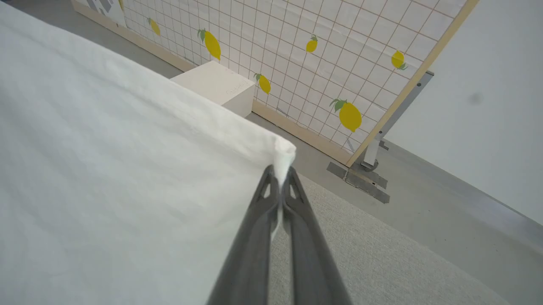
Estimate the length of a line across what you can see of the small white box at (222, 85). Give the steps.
True size: about 26.5 cm
Endpoints: (191, 69), (252, 101)
Apparent size = sqrt((252 - 191)^2 + (101 - 69)^2) = 69 px
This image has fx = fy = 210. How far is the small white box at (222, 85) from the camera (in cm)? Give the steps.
Depth = focal length * true size / apparent size = 210 * 26.5 / 69 = 80.7 cm
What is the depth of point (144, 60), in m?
1.040
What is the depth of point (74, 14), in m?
1.229
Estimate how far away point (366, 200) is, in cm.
75.9
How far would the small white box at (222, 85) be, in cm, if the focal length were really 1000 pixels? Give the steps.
Depth = focal length * true size / apparent size = 1000 * 26.5 / 69 = 384.1 cm
